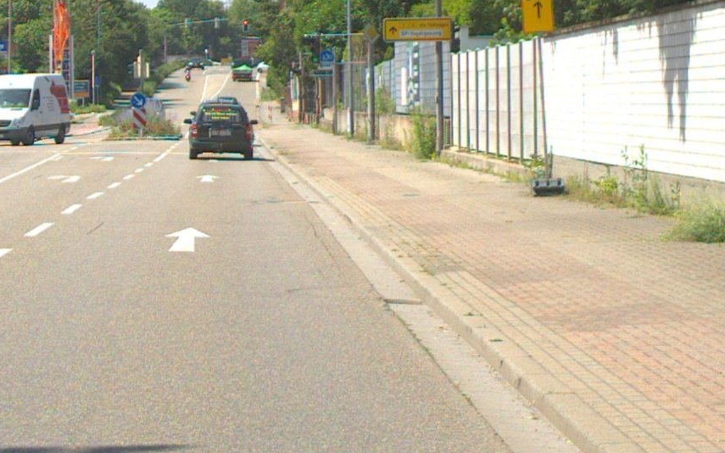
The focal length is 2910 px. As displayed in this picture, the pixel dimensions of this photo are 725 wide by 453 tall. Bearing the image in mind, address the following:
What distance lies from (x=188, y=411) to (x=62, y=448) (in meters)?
1.76

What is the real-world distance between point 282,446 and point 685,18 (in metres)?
20.4

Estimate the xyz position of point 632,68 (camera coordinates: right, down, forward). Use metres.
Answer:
(3.42, -2.00, 37.07)

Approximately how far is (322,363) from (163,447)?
172 inches

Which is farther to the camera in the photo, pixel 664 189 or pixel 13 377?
pixel 664 189

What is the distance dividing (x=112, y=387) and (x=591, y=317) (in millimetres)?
4768

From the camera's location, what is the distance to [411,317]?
2055 cm

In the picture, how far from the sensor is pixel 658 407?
1386 cm

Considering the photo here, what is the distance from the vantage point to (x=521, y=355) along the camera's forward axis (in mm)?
16593

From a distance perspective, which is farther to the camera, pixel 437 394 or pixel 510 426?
pixel 437 394

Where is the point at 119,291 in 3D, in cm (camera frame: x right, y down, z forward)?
(-191, 51, 2281)

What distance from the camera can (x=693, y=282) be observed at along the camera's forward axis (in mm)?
22213

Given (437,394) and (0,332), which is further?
(0,332)

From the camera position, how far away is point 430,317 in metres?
20.7

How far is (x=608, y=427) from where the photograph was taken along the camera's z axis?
13.1m

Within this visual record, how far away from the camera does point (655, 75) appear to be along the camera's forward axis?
3499 centimetres

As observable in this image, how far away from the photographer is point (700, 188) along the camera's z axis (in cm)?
3137

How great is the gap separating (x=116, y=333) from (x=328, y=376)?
2.98 m

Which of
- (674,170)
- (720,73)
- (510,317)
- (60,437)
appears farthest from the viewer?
(674,170)

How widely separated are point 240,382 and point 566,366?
1.77 meters

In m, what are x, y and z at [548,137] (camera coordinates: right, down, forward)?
(3.10, -1.48, 48.77)

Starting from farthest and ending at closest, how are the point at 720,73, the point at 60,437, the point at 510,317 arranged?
the point at 720,73 → the point at 510,317 → the point at 60,437

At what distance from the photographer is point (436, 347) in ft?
59.6
